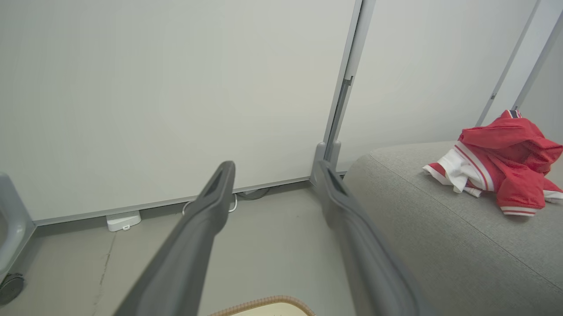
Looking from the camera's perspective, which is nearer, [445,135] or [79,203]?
[79,203]

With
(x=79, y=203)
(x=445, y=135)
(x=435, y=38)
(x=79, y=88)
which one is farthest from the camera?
(x=445, y=135)

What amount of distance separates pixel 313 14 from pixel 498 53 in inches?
43.77

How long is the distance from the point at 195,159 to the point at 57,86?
0.365 metres

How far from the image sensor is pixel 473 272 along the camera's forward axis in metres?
0.340

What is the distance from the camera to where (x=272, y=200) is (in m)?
0.873

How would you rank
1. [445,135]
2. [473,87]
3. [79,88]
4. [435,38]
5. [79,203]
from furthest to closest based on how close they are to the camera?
1. [445,135]
2. [473,87]
3. [435,38]
4. [79,203]
5. [79,88]

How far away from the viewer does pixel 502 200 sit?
367mm

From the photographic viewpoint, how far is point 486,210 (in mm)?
377

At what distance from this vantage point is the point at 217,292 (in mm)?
538

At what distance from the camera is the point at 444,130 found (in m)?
1.175

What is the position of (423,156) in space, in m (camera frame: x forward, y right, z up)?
(0.555, 0.376, -0.013)

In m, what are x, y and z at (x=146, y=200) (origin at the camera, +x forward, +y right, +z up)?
(0.665, -0.426, -0.154)

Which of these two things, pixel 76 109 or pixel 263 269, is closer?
pixel 76 109

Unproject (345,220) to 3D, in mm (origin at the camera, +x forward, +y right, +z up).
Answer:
(68, 20, -22)

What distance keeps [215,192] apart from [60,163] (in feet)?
2.279

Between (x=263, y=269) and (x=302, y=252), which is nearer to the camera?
(x=263, y=269)

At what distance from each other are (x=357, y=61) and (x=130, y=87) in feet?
2.295

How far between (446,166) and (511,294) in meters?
0.225

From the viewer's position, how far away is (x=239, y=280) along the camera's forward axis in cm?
57.2

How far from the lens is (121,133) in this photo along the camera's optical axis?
550 millimetres

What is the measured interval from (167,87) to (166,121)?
0.093 m

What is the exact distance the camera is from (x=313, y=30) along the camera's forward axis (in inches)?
24.98
